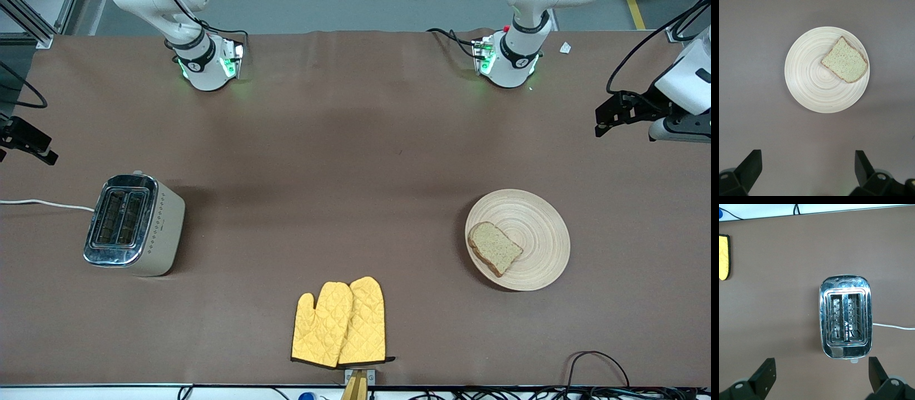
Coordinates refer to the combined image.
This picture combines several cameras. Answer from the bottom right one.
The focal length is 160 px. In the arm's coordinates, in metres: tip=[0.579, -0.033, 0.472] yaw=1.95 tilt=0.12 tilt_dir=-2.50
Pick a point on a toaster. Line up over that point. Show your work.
Toaster: pixel (844, 316)
Spot straight below the gripper: (831, 322)
Error right in the image: about 0.040 m
Error up in the image: about 0.017 m
Image right, in the arm's axes = (cos(yaw), sin(yaw)) = (cos(1.95), sin(1.95)) = (-0.370, 0.929)
Image up, in the arm's axes = (-sin(yaw), cos(yaw)) = (-0.929, -0.370)
Move = error right * image right + error up * image up = 0.040 * (-0.370, 0.929) + 0.017 * (-0.929, -0.370) = (-0.031, 0.031) m
Target = tip + move = (0.579, -0.033) + (-0.031, 0.031) = (0.548, -0.002) m
Length of the move = sqrt((-0.031)^2 + 0.031^2) = 0.044 m
Lined up already (within 0.02 m)? 0.044 >= 0.02, so no
